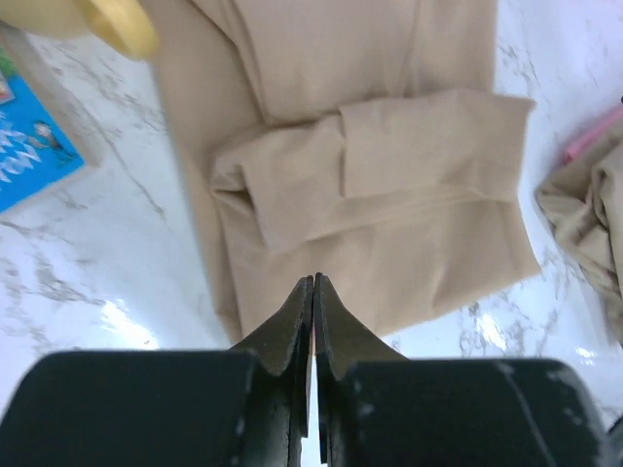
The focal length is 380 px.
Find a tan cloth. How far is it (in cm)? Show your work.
Pixel: (380, 192)
Edges: (184, 170), (521, 155)
Size in pixels = √((521 − 184)² + (170 − 155)²) = 337 px
Actual size ≈ 21.5 cm
Depth = focal length × actual size / size in pixels = 380 × 21.5 / 337 = 24.2 cm
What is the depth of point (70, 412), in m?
0.031
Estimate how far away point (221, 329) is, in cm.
25.5
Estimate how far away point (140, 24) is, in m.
0.146
